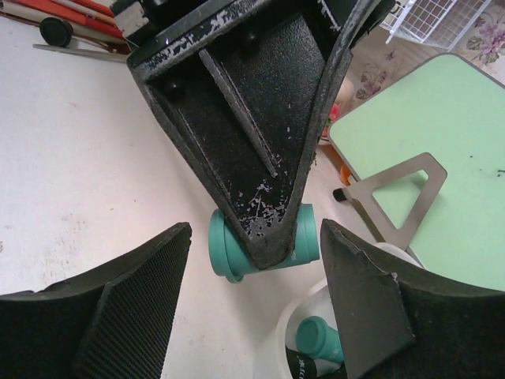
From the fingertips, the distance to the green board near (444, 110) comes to 44 cm.
